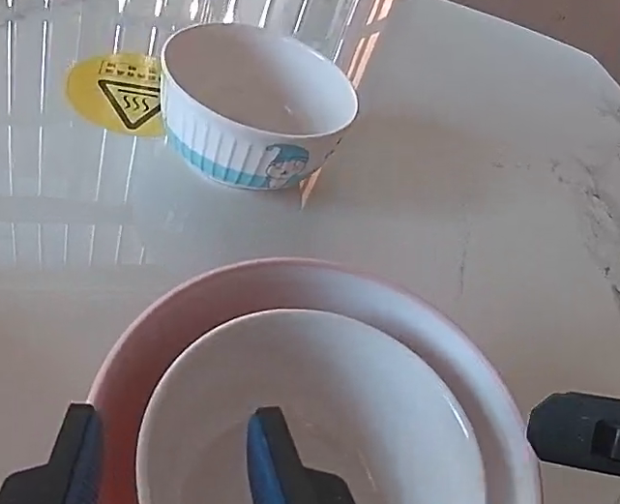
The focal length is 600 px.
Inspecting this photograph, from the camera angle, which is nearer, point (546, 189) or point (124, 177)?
point (124, 177)

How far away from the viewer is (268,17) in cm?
50.9

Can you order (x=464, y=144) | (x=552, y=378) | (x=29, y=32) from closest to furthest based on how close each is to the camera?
(x=552, y=378)
(x=29, y=32)
(x=464, y=144)

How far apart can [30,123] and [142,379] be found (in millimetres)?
228

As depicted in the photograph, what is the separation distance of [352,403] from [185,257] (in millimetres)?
131

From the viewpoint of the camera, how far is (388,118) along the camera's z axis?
1.486 feet

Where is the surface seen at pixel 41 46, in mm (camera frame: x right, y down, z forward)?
(-186, -150, 377)

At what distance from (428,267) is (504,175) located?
154 mm

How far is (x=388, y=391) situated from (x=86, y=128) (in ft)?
0.791

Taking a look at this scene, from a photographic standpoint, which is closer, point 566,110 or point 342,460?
point 342,460

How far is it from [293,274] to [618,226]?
401 millimetres

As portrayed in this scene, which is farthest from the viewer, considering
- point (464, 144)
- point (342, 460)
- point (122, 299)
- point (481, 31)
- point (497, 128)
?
point (481, 31)

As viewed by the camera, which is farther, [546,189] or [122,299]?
[546,189]

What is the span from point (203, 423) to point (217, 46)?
248mm

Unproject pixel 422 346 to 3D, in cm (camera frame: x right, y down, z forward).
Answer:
(4.1, 3.3, 20.9)

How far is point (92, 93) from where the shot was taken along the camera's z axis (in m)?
0.358

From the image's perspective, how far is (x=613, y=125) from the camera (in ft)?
2.135

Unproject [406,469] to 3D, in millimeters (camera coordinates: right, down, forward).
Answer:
(36, 74, 196)

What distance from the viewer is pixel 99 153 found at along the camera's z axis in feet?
1.060

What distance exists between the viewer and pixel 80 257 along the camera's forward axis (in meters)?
0.272

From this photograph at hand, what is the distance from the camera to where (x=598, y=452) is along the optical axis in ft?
0.448

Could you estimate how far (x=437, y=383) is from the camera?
0.198m

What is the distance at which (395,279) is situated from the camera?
33.6cm
